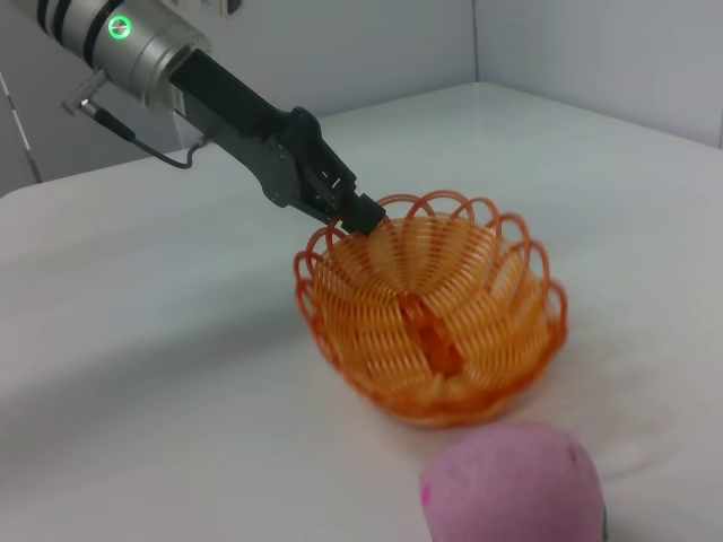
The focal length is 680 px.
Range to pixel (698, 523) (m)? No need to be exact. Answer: 0.25 m
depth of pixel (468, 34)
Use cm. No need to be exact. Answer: 84 cm
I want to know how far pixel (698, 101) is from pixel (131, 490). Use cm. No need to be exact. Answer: 52 cm
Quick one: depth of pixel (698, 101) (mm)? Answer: 572 mm
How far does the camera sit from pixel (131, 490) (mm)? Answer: 307 mm
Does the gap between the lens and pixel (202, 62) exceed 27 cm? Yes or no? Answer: yes
